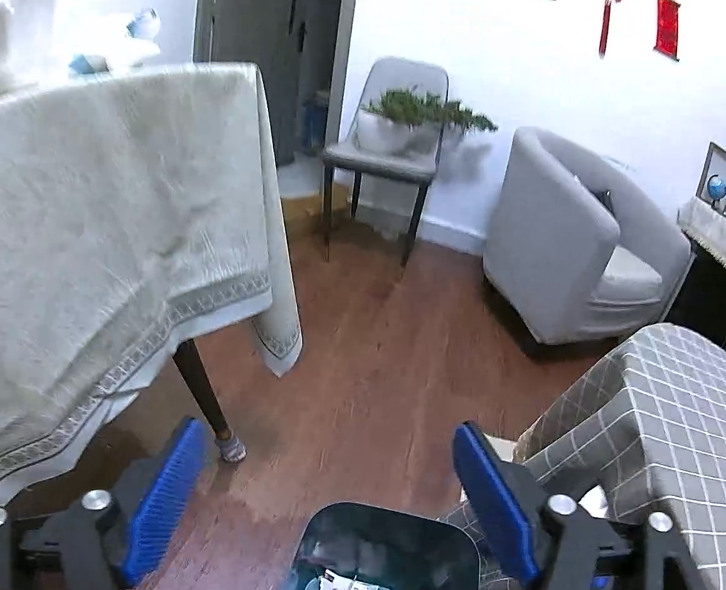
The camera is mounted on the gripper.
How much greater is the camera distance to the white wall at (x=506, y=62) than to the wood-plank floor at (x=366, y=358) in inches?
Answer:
~10.8in.
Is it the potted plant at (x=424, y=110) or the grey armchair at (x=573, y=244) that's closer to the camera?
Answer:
The grey armchair.
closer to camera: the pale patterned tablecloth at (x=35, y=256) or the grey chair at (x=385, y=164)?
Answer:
The pale patterned tablecloth.
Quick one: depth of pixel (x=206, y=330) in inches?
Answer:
~16.1in.
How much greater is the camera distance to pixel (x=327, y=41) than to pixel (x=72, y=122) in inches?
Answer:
~89.2in.
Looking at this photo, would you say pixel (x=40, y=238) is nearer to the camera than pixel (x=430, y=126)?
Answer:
Yes.
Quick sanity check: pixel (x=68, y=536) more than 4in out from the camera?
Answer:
No.
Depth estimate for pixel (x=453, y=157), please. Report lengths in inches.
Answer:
~65.0in.
